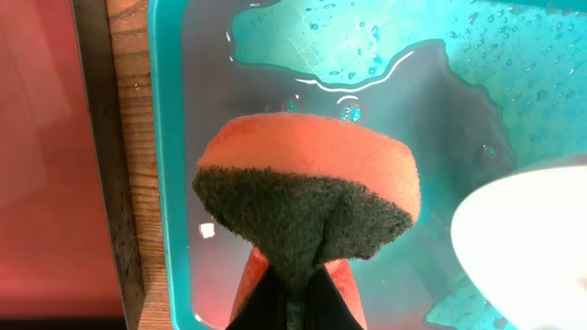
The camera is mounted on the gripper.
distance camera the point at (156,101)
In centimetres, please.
Approx. 17 centimeters.
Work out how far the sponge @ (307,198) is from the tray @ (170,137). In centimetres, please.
Approx. 14 centimeters.
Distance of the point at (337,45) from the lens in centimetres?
Approx. 17 centimeters.
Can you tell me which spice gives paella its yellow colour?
Saffron
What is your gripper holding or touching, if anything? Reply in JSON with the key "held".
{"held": "sponge"}
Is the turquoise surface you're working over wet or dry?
It is wet, with drops of water on it.
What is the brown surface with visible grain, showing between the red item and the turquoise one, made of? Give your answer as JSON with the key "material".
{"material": "wood"}
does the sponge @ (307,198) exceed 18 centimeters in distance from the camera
Nope.
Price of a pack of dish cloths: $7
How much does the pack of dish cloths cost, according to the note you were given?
The pack of dish cloths costs $7.
